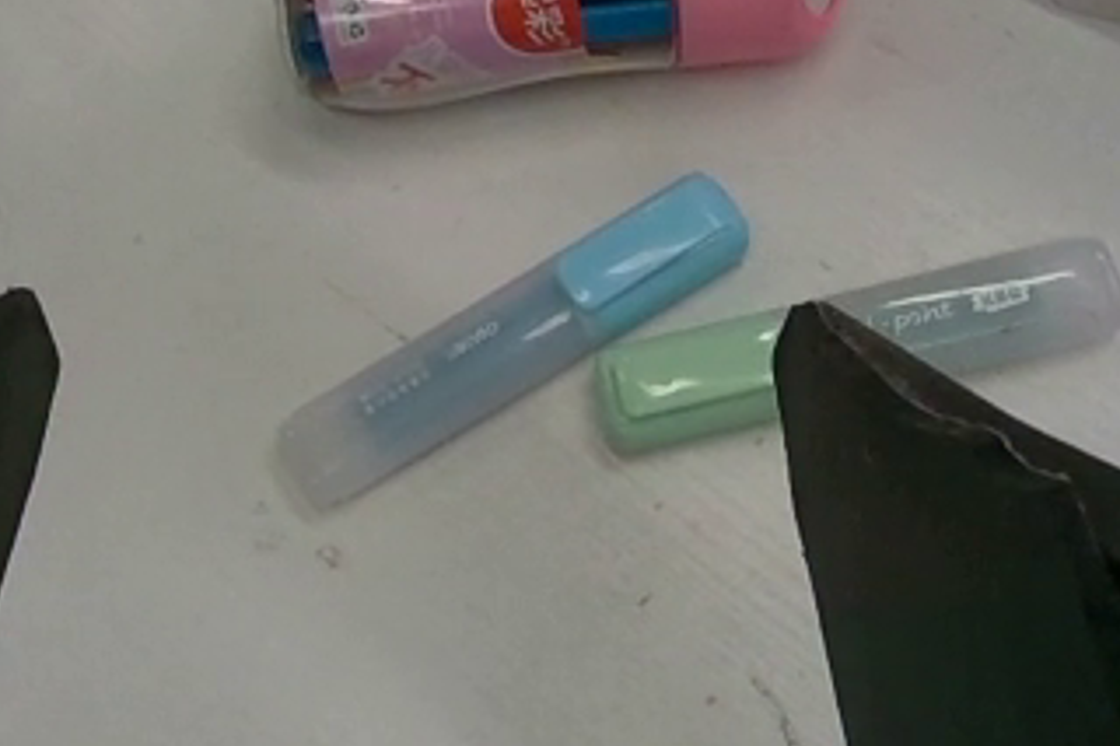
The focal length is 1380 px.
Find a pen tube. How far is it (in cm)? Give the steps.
Location: (659, 250)
Edges: (291, 475), (734, 206)
Size in the image = √((734 - 291)² + (475 - 206)²) = 518 px
Real size ≈ 12.0 cm
Distance from the camera = focal length × real size / size in the image = 1380 × 12.0 / 518 = 32.0 cm
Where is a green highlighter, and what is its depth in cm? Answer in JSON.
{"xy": [1034, 302], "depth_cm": 30.0}
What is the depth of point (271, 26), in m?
0.370
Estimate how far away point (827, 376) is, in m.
0.132
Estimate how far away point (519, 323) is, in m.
0.315
